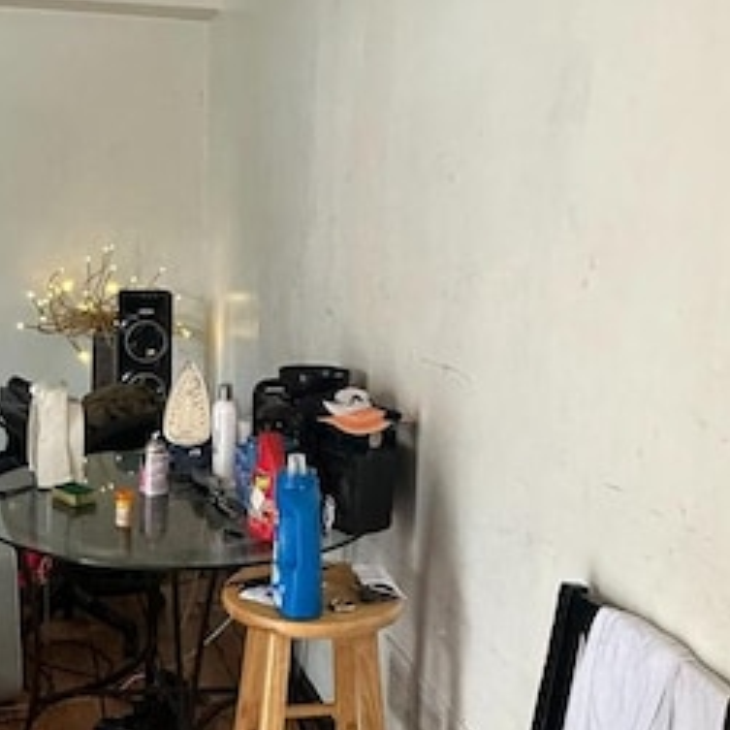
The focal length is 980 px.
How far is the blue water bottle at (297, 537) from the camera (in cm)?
162.6
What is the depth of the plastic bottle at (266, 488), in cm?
199.1
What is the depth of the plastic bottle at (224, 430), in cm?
237.9
